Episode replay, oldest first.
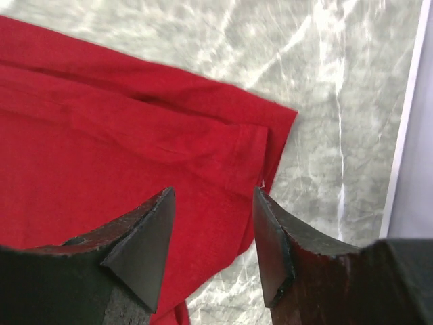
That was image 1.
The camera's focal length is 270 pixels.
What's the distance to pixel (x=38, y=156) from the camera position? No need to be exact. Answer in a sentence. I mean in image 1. Pixel (x=38, y=156) sits about 24cm away.
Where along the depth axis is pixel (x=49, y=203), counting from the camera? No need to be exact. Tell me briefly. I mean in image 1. Depth: 24cm.
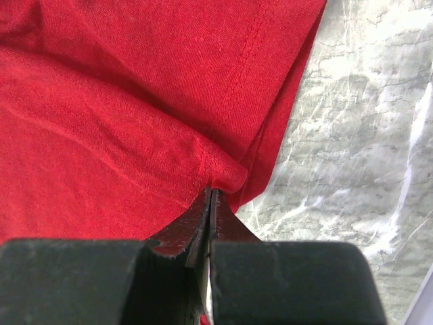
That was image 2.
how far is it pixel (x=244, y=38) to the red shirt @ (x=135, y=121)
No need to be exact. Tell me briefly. approx 8cm
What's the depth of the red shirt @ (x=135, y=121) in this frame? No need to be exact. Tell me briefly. Close to 16cm.
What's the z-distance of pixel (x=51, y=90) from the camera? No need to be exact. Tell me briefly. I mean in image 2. Approximately 16cm.
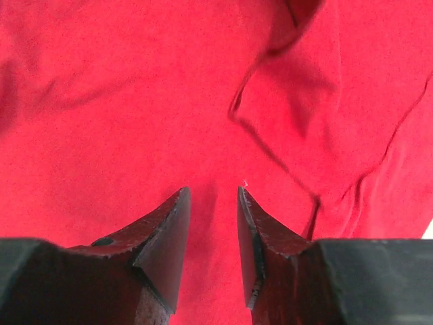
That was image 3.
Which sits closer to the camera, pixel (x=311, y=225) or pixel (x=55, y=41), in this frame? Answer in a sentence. Pixel (x=55, y=41) is nearer.
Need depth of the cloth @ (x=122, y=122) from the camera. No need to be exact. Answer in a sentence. The camera is 17cm from the cloth @ (x=122, y=122).
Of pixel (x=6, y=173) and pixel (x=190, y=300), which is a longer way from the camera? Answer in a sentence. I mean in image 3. Pixel (x=190, y=300) sits farther back.
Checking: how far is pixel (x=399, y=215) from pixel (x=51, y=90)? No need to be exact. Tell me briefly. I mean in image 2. Around 22cm.
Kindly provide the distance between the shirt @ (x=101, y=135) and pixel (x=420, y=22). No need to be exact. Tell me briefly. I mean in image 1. Roughly 29cm.
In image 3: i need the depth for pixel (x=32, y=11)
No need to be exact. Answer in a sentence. That's 14cm.
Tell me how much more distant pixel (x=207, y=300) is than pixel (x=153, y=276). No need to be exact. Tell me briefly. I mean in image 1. By about 14cm.
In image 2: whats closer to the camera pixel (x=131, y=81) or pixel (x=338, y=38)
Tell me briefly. Closer: pixel (x=338, y=38)
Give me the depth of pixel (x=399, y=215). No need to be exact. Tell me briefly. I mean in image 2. Roughly 16cm.
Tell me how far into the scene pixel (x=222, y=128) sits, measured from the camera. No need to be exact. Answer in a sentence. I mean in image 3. Pixel (x=222, y=128) sits about 18cm away.
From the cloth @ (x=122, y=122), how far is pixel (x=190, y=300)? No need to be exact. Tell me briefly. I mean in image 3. roughly 15cm
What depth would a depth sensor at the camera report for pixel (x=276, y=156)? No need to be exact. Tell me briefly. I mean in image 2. Looks like 15cm.
